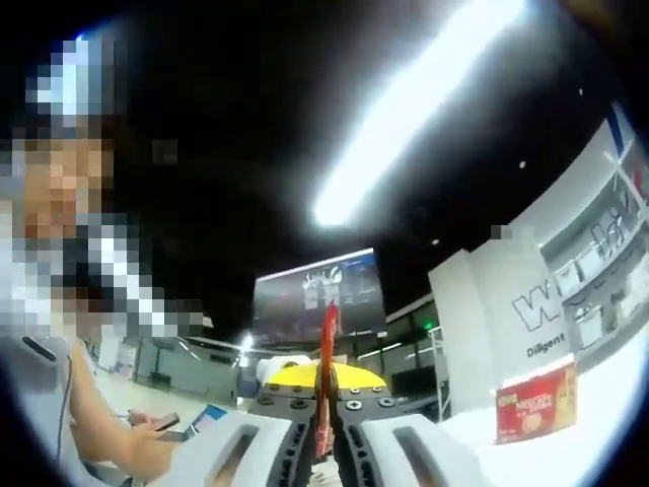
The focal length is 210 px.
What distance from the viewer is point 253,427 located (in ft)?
0.178
